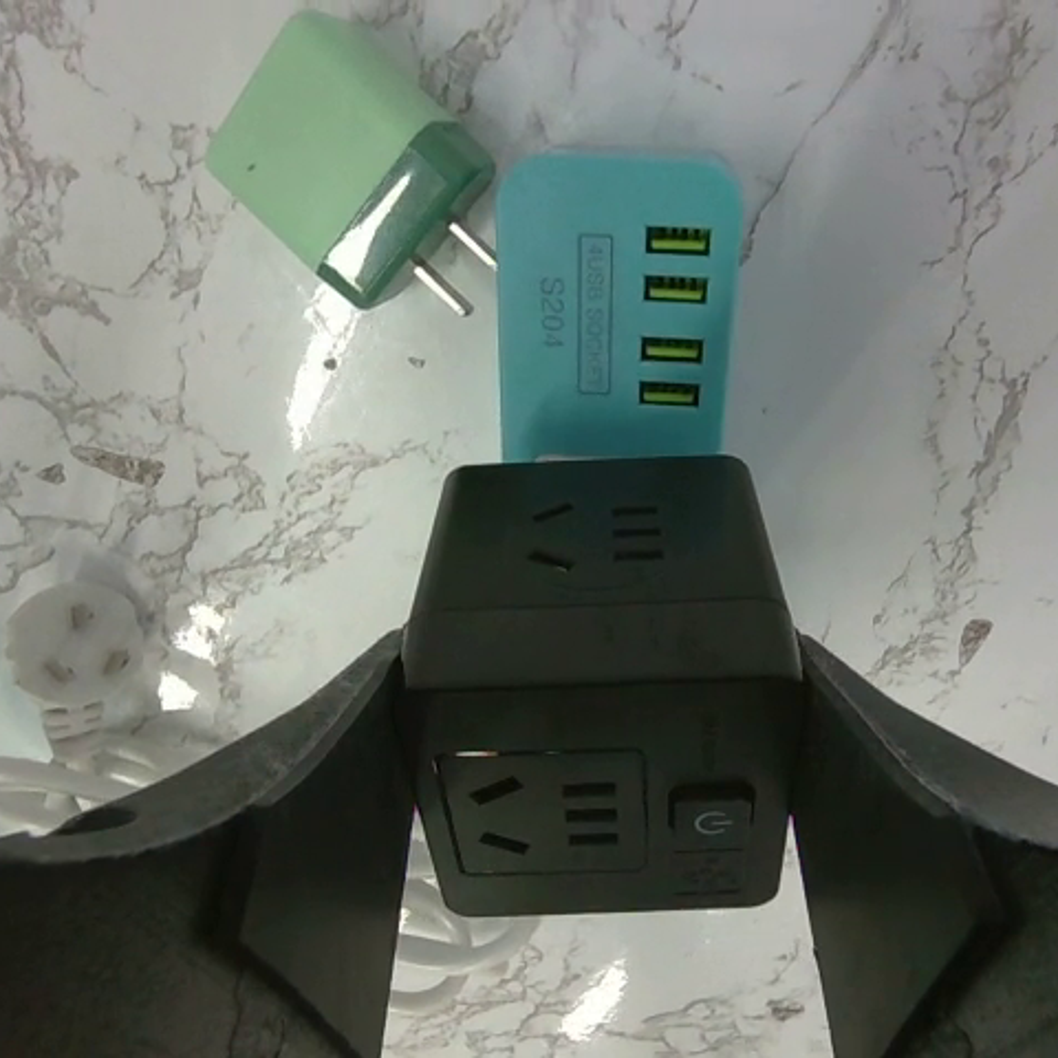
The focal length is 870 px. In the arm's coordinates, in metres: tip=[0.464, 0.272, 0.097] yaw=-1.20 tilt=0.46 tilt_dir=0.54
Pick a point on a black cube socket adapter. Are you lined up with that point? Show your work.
Black cube socket adapter: at (602, 715)
Going straight down, the gripper lands at: (604, 651)
Offset right in the picture ≈ 0.002 m
Offset up in the picture ≈ 0.006 m, ignoring height (the point only appears below the landing spot because of the viewpoint)
Picture right, in the arm's axes = (cos(yaw), sin(yaw)) = (cos(-1.20), sin(-1.20)) = (0.362, -0.932)
Picture up, in the arm's axes = (-sin(yaw), cos(yaw)) = (0.932, 0.362)
Move = offset right * picture right + offset up * picture up = 0.002 * (0.362, -0.932) + 0.006 * (0.932, 0.362) = (0.006, 0.000) m
New position = tip + move = (0.464, 0.272) + (0.006, 0.000) = (0.470, 0.272) m
Length of the move = sqrt(0.006^2 + 0.000^2) = 0.006 m
Lined up (within 0.02 m)? 0.006 < 0.02, so yes
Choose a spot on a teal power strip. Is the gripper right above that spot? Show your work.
Teal power strip: at (616, 243)
Going straight down, the gripper lands at: (604, 651)
Offset right in the picture ≈ -0.001 m
Offset up in the picture ≈ 0.063 m
Picture right, in the arm's axes = (cos(yaw), sin(yaw)) = (cos(-1.20), sin(-1.20)) = (0.362, -0.932)
Picture up, in the arm's axes = (-sin(yaw), cos(yaw)) = (0.932, 0.362)
Move = offset right * picture right + offset up * picture up = -0.001 * (0.362, -0.932) + 0.063 * (0.932, 0.362) = (0.058, 0.024) m
New position = tip + move = (0.464, 0.272) + (0.058, 0.024) = (0.522, 0.296) m
Length of the move = sqrt(0.058^2 + 0.024^2) = 0.063 m
Lined up (within 0.02 m)? 0.063 >= 0.02, so no
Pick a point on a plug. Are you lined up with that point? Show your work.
Plug: at (358, 170)
Going straight down, the gripper lands at: (604, 651)
Offset right in the picture ≈ -0.053 m
Offset up in the picture ≈ 0.076 m
Picture right, in the arm's axes = (cos(yaw), sin(yaw)) = (cos(-1.20), sin(-1.20)) = (0.362, -0.932)
Picture up, in the arm's axes = (-sin(yaw), cos(yaw)) = (0.932, 0.362)
Move = offset right * picture right + offset up * picture up = -0.053 * (0.362, -0.932) + 0.076 * (0.932, 0.362) = (0.052, 0.077) m
New position = tip + move = (0.464, 0.272) + (0.052, 0.077) = (0.516, 0.349) m
Length of the move = sqrt(0.052^2 + 0.077^2) = 0.093 m
Lined up (within 0.02 m)? 0.093 >= 0.02, so no
